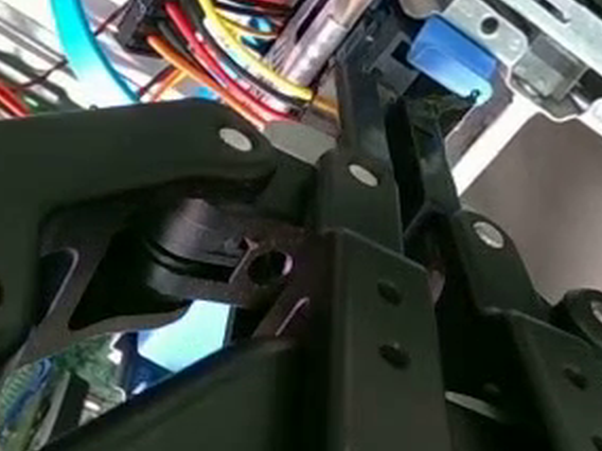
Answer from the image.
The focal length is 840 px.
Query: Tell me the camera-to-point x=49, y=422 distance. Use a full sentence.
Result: The range from the camera to point x=49, y=422 is 327 millimetres.
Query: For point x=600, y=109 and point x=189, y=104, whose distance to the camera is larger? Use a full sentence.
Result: Given point x=600, y=109 and point x=189, y=104, the farther one from the lens is point x=600, y=109.
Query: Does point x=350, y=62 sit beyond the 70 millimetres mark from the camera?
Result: Yes
